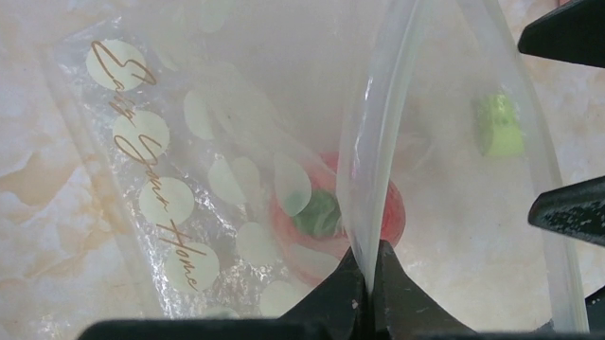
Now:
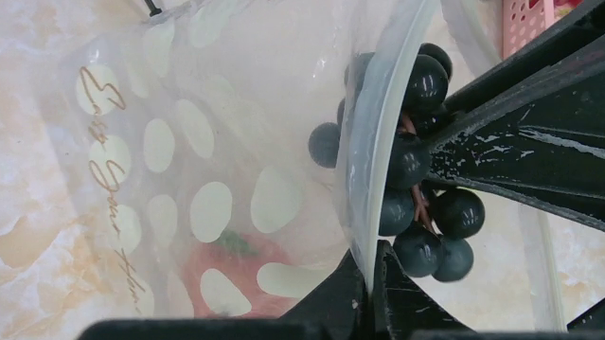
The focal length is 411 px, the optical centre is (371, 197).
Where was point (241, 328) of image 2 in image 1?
on the gripper
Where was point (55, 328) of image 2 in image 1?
[77, 269]
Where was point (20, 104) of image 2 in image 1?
[22, 27]
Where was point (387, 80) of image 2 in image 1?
moved
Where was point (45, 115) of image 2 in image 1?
[51, 39]
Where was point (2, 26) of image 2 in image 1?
out of view
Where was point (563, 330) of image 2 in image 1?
on the gripper
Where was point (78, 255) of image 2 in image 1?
[95, 193]
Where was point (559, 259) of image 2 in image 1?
out of view
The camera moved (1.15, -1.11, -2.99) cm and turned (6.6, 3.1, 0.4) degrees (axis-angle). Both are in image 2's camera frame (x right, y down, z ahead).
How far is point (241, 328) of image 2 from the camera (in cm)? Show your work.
In image 1: it moves with the camera, so can't triangulate
Estimated depth ≈ 3.4 cm
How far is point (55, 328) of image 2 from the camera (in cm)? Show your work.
In image 1: (77, 269)
Lens distortion: small
Corrected for the turn = (77, 269) rotated by (-6.6, -3.1, -0.4) degrees = (34, 326)
Shift in x = 34 − 55 = -21 px
Pixels from centre = 34 − 371 = -337 px
Depth = (focal length × move right − pixels from centre × move ahead) ÷ shift = (411 × 1.15 − (-337) × (-2.99)) ÷ (-21) = (472.65 − 1007.63) ÷ (-21) = -534.98 ÷ (-21) = 25.5 cm
